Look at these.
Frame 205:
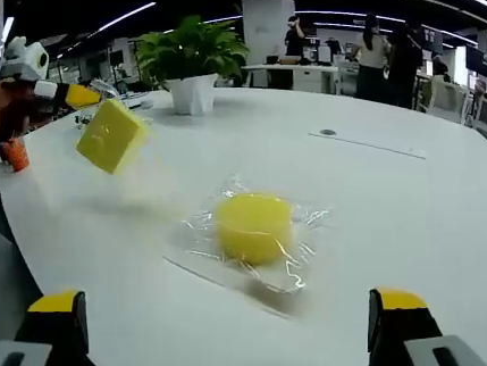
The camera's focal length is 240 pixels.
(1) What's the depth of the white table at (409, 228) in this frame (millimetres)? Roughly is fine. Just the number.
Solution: 255
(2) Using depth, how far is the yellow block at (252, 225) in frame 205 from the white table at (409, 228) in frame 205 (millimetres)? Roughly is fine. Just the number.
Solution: 213
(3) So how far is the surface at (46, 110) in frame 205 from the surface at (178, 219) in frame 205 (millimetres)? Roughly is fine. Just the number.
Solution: 246
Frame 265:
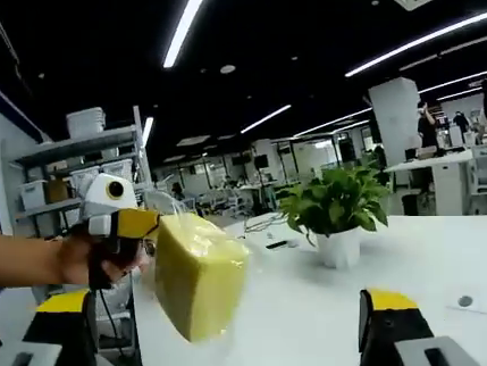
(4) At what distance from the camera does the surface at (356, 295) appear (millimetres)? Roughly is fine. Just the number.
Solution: 513
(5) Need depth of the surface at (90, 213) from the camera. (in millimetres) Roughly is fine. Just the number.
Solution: 252
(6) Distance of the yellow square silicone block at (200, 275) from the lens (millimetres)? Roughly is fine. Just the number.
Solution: 132
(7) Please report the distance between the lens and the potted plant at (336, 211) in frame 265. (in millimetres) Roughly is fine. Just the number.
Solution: 600
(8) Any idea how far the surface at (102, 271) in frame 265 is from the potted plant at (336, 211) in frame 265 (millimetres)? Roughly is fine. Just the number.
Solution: 553
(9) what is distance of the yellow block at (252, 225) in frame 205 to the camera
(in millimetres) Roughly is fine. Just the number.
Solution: 226
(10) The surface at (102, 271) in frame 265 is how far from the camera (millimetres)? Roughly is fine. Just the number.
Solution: 250
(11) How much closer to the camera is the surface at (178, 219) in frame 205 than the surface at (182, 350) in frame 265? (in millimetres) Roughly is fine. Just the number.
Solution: 145
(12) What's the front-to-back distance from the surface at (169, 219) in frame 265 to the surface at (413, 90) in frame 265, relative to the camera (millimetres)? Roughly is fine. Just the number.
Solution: 4174
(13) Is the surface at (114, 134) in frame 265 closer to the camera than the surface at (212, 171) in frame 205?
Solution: No
